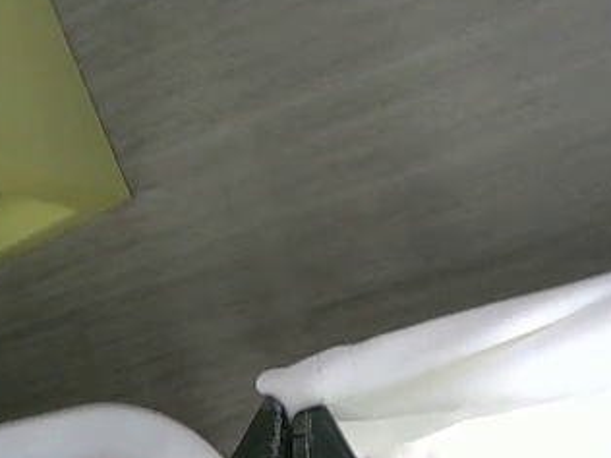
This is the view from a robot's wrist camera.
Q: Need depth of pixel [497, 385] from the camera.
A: About 15.3 cm.
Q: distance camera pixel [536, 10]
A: About 26.3 cm.
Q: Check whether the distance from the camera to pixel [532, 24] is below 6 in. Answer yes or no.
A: No.
